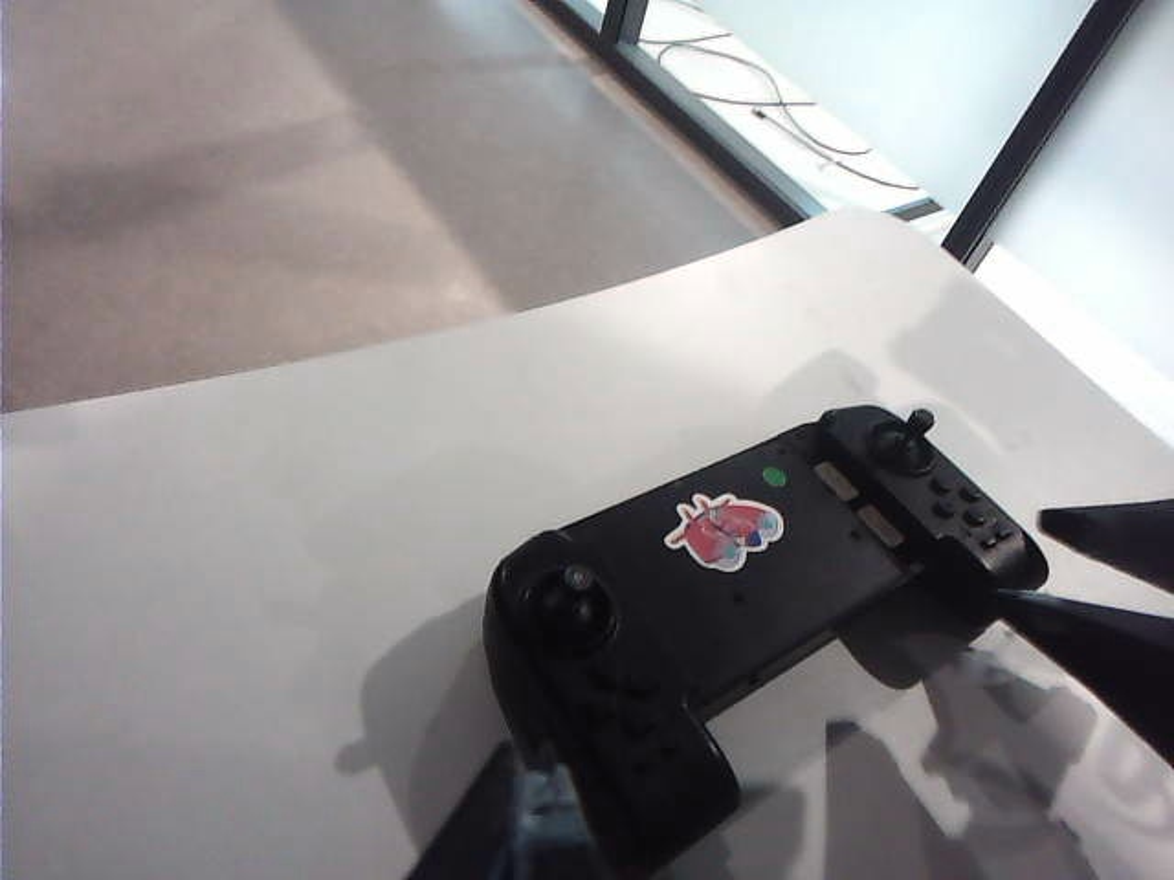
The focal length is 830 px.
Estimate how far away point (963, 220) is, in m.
1.477
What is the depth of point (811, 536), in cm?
32.3
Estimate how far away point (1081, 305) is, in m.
1.368
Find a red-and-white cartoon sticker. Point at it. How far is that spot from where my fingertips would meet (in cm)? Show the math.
Where the fingertips would meet: pixel (521, 775), depth ≈ 9.5 cm
Red-and-white cartoon sticker: pixel (727, 527), depth ≈ 31.7 cm
Ahead = object depth - fingertip depth = 31.7 - 9.5 = 22.2 cm
Right of the fingertips ≈ 5.7 cm
Down from the fingertips ≈ -0.5 cm
Straight-line distance = √(ahead² + right² + down²) = √(22.2² + 5.7² + (-0.5)²) = 22.9 cm
